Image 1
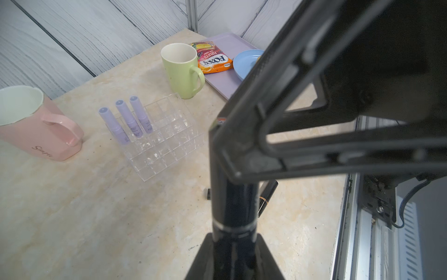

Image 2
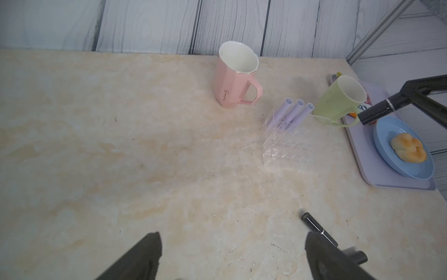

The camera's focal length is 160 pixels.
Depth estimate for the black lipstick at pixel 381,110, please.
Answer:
221 mm
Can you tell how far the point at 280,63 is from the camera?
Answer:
528 mm
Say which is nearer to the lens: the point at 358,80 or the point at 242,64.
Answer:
The point at 242,64
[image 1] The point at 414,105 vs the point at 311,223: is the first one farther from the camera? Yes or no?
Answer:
No
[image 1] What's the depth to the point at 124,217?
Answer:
265 mm
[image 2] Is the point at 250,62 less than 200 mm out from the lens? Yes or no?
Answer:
No
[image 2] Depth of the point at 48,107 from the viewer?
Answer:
284 mm
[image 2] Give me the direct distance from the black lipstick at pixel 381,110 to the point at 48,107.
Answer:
550 mm
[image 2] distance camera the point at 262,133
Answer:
386 mm
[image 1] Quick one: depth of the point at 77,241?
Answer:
241 mm
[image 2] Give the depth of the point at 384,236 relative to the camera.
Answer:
357 mm
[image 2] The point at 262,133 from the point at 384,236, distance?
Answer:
353 mm
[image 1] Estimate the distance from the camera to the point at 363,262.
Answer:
270 mm
